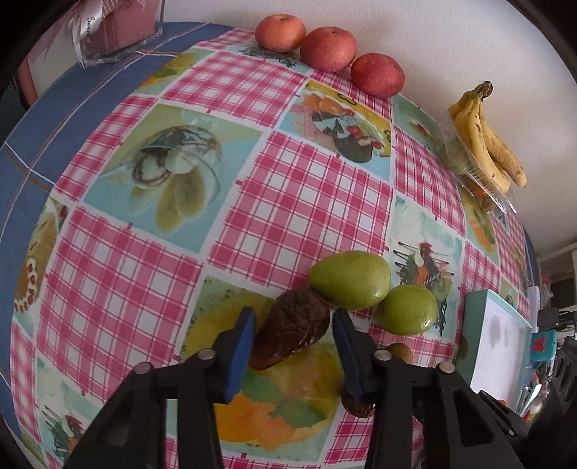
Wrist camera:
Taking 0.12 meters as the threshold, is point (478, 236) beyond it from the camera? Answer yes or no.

yes

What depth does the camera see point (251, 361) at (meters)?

The camera is 0.111 meters from point (251, 361).

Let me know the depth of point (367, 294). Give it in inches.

Point (367, 294) sits about 4.7 inches away.

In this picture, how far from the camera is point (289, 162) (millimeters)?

Somewhere near 161 millimeters.

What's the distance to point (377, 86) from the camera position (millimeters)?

Roughly 212 millimeters from the viewpoint.

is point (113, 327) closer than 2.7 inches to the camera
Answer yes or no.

no

